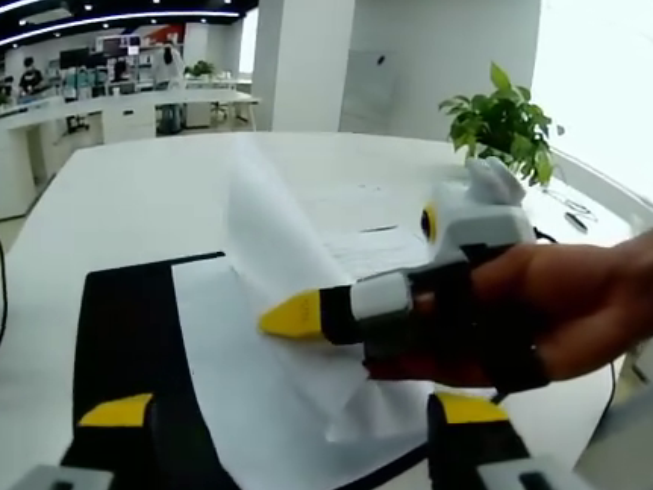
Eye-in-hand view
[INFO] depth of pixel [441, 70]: 2.526 m
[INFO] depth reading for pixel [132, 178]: 0.586 m
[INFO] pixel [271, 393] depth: 0.233 m
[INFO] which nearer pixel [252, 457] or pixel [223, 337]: pixel [252, 457]
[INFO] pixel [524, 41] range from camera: 1.818 m
